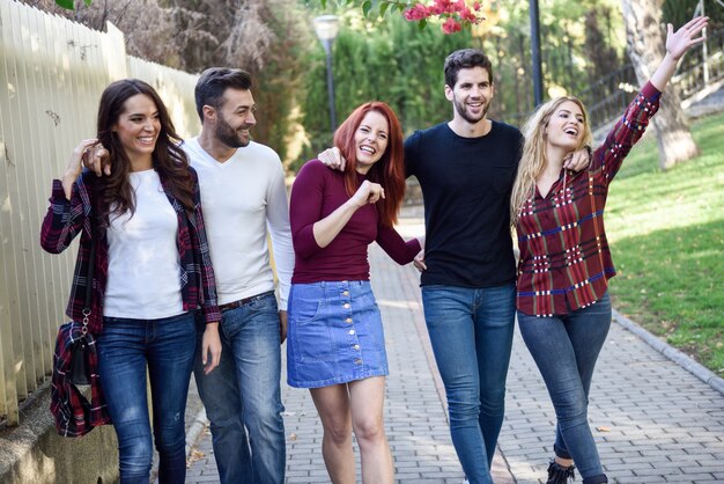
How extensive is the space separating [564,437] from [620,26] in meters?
29.9

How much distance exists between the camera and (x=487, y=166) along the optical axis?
484 centimetres

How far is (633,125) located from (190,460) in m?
3.28

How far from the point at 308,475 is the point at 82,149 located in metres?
2.62

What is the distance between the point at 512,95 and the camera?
30359mm

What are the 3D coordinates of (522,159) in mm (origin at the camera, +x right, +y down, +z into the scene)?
(714, -369, 4816)

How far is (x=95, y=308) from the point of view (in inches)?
161

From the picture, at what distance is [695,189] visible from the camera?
16.4 metres

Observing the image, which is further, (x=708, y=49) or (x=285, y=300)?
(x=708, y=49)

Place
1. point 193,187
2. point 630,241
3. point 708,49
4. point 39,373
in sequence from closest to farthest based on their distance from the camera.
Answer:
point 193,187
point 39,373
point 630,241
point 708,49

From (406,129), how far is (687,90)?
7364mm

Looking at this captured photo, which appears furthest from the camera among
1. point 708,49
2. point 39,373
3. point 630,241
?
point 708,49

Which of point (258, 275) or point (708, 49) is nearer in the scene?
point (258, 275)

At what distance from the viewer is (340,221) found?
431 cm

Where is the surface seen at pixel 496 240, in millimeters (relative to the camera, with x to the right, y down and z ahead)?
(601, -8, 4820)

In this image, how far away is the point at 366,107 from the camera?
14.7ft

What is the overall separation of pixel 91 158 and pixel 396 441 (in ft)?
10.5

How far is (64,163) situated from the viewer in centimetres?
566

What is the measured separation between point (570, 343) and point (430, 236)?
78 cm

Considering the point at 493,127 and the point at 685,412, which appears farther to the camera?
the point at 685,412

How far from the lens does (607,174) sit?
4789 millimetres

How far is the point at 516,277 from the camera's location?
16.1 feet

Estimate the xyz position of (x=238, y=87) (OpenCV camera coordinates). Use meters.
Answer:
(-0.51, -0.64, 4.46)
